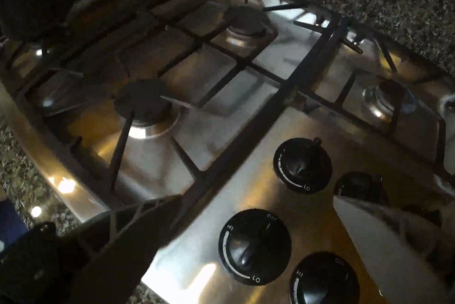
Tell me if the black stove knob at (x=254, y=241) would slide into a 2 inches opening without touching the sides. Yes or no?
No.

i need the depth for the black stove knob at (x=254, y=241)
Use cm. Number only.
19.9

